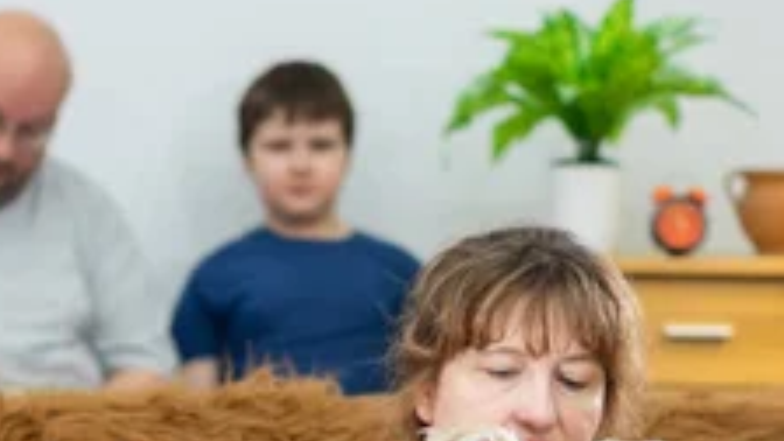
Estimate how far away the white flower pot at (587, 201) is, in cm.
453.5
